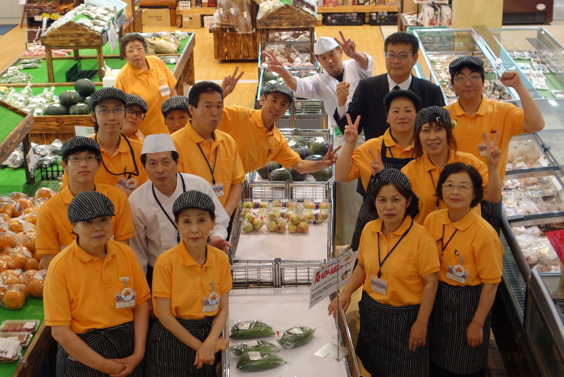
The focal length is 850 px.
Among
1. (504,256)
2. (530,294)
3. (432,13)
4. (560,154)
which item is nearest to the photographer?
(530,294)

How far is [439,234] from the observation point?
13.7ft

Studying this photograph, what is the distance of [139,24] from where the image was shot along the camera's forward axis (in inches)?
529

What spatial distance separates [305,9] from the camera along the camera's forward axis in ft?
38.6

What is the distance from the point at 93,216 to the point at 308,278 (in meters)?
1.48

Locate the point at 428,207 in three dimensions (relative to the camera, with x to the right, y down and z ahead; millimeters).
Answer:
(788, 104, 4578)

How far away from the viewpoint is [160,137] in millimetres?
4314

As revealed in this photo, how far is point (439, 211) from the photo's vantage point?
4199 millimetres

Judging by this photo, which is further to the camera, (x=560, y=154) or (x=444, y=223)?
(x=560, y=154)

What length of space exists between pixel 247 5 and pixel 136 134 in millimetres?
8142

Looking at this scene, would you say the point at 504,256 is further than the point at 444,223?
Yes

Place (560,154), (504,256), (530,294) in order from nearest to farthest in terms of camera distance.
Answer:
(530,294) < (504,256) < (560,154)

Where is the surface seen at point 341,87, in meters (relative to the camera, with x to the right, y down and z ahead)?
(0.41, -0.70, 5.85)

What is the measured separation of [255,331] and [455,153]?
1.42 m

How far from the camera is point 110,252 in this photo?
386 cm

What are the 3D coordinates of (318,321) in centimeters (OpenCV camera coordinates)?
(19, 68, 434)

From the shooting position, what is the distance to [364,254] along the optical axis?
419cm

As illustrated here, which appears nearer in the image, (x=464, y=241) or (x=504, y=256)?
(x=464, y=241)

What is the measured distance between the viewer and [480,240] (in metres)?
4.11

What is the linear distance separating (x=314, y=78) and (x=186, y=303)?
11.4ft

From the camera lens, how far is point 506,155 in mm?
5179

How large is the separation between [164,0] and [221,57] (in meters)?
3.72

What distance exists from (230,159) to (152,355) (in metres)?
1.42
